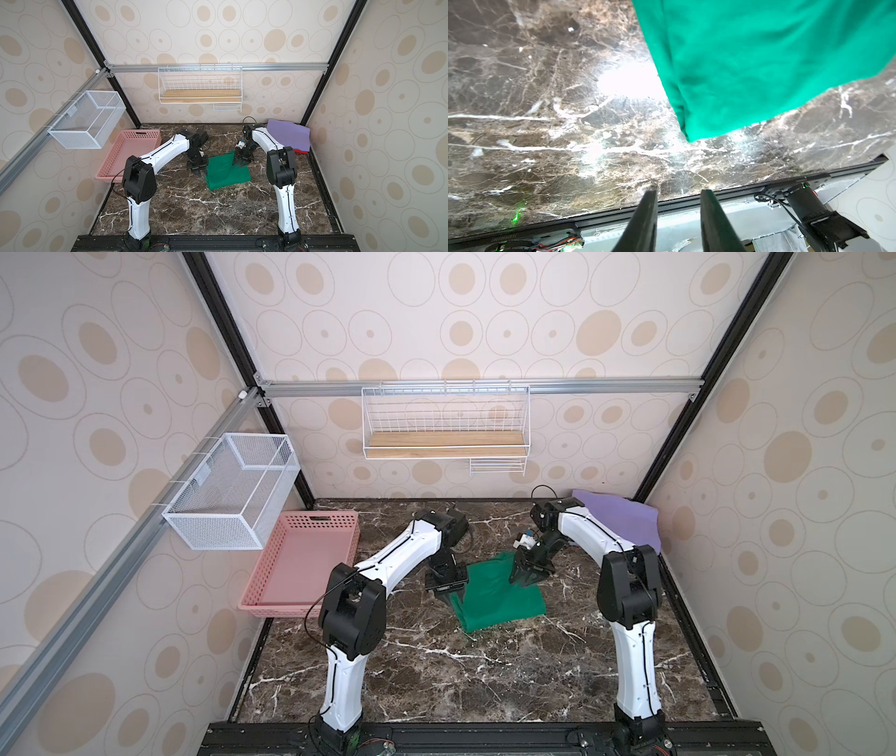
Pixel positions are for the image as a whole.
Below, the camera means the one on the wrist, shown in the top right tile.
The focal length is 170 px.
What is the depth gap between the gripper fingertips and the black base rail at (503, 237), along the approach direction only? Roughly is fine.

Around 9 cm forward.

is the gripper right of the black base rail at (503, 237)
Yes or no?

yes

